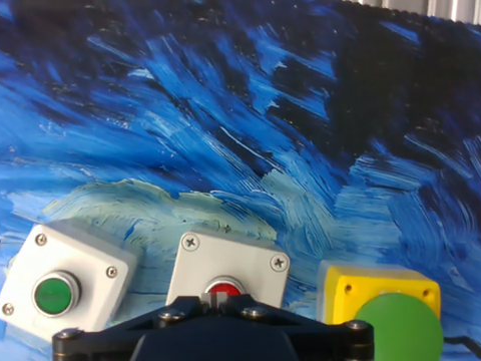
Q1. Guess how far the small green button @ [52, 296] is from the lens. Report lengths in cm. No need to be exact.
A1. Maybe 29 centimeters.

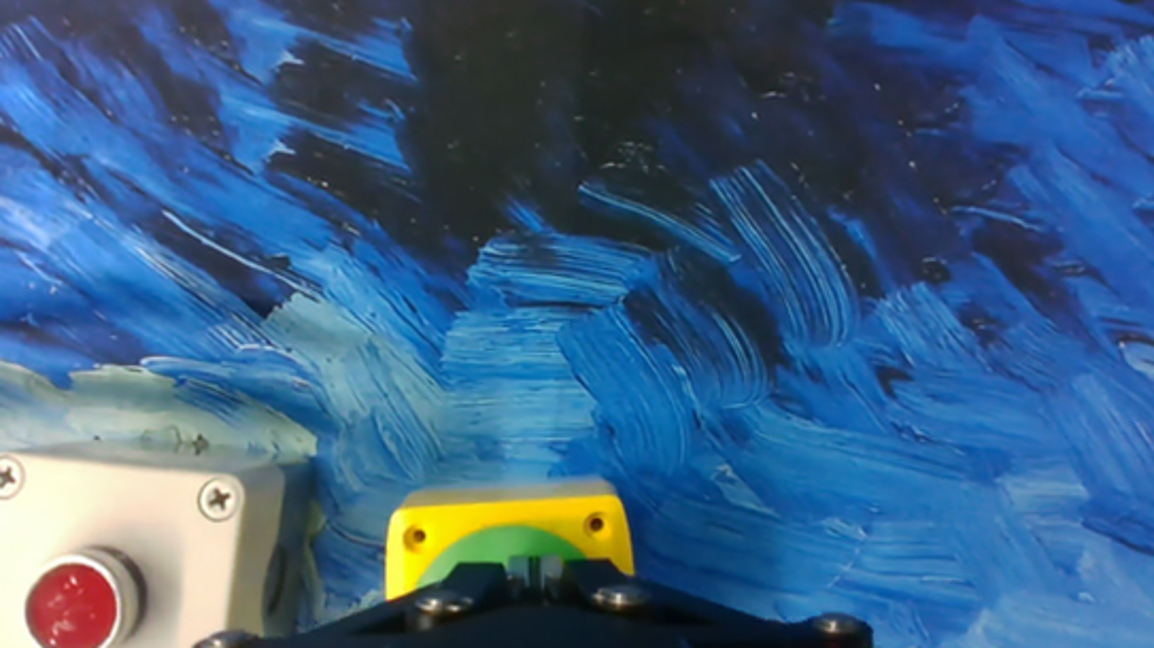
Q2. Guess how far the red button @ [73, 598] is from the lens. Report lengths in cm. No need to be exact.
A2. Maybe 25 centimeters.

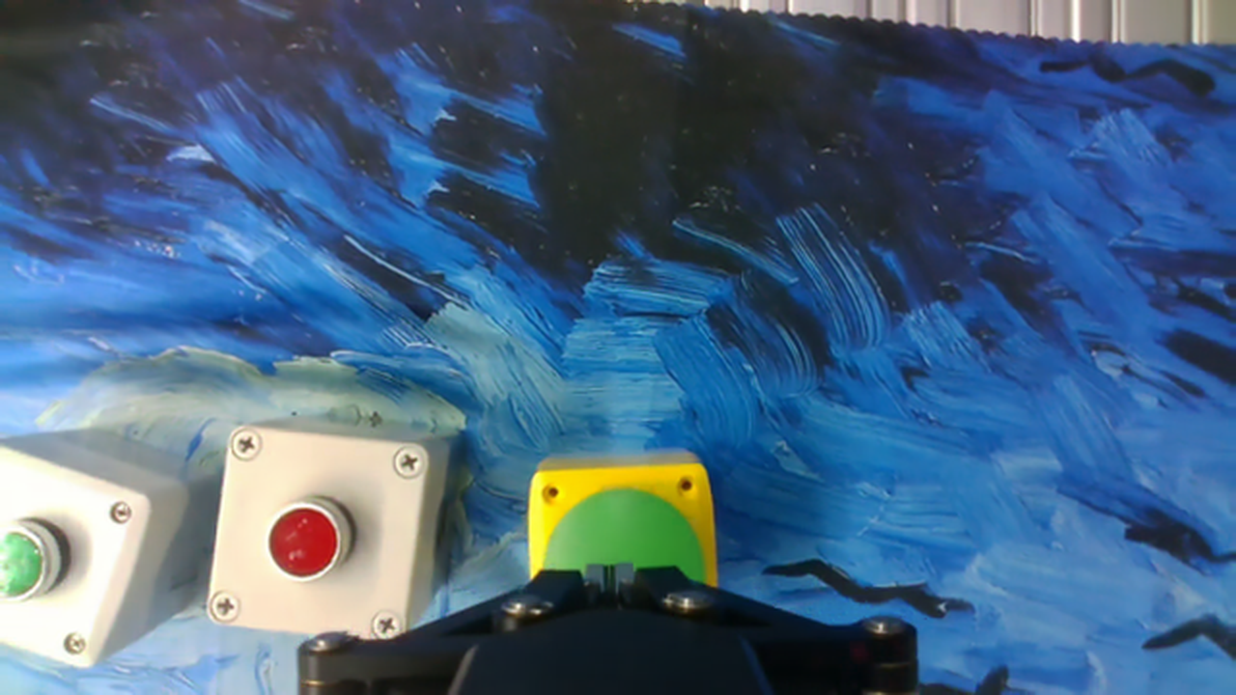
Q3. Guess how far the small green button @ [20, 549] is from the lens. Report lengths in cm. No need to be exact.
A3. Maybe 32 centimeters.

